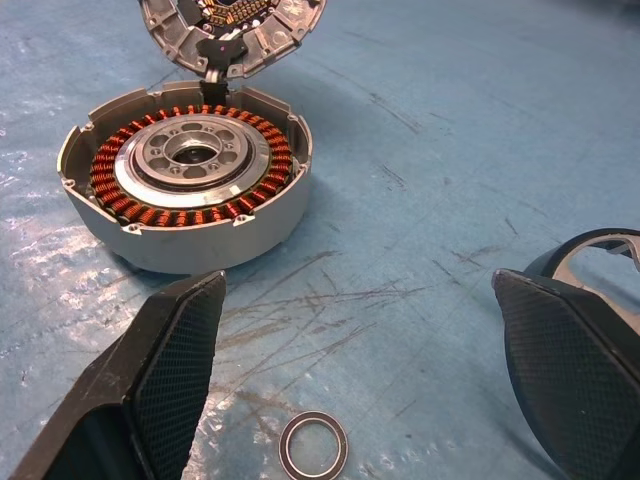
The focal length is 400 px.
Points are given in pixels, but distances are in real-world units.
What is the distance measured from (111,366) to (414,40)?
1.007 ft

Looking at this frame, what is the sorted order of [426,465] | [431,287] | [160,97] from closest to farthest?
1. [426,465]
2. [431,287]
3. [160,97]

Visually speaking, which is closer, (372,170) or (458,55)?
(372,170)

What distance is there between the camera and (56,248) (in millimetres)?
158

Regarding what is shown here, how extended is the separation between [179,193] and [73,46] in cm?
20.5

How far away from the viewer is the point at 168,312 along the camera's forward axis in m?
0.073

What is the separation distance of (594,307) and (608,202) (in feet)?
0.493

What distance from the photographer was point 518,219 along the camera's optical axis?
0.178m

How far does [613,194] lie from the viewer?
192 millimetres

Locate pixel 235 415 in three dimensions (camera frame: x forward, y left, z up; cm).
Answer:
(12.2, 2.4, -5.3)

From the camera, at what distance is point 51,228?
0.540 feet

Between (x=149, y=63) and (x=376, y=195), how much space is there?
180mm

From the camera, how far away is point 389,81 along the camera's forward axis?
25.2 cm

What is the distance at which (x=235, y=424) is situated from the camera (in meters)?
0.120

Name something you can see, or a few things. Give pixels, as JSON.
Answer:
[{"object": "small loose metal ring", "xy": [312, 444]}]

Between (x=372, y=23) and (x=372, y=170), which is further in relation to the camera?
(x=372, y=23)

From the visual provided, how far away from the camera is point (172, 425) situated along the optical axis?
0.229 ft

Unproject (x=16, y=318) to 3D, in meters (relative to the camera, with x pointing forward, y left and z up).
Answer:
(0.137, 0.105, -0.026)
